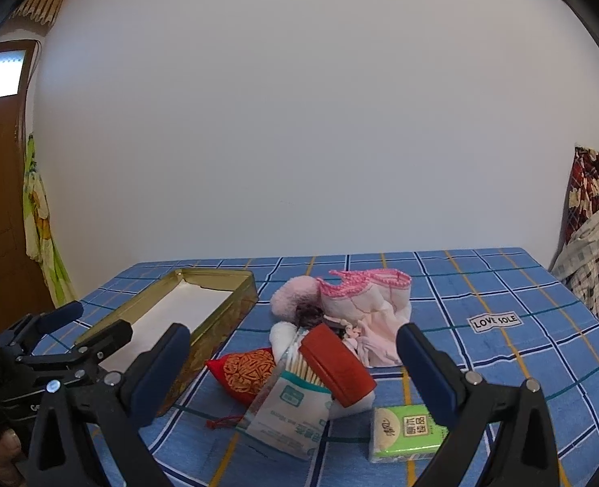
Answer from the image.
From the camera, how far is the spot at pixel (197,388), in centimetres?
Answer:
Maybe 23.5 centimetres.
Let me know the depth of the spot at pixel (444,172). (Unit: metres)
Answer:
That's 0.461 metres.
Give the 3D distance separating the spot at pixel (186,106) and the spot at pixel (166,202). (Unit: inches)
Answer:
10.7 inches
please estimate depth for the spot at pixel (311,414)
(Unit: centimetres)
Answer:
The spot at pixel (311,414) sits about 15.9 centimetres away.
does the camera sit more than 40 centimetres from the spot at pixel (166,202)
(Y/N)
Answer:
Y.
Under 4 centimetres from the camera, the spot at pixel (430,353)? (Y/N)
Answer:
N.
